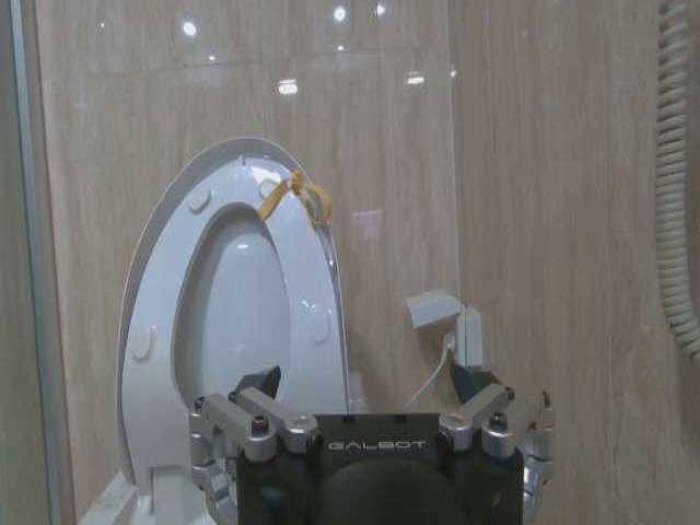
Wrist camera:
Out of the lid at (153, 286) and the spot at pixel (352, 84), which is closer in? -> lid at (153, 286)
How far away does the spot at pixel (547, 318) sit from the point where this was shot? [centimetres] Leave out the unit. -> 51.4
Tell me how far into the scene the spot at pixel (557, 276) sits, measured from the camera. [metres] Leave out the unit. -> 0.485
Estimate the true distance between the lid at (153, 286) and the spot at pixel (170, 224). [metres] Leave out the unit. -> 0.086
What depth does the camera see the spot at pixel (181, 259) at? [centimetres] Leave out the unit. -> 61.0
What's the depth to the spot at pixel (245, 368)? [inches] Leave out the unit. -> 24.7
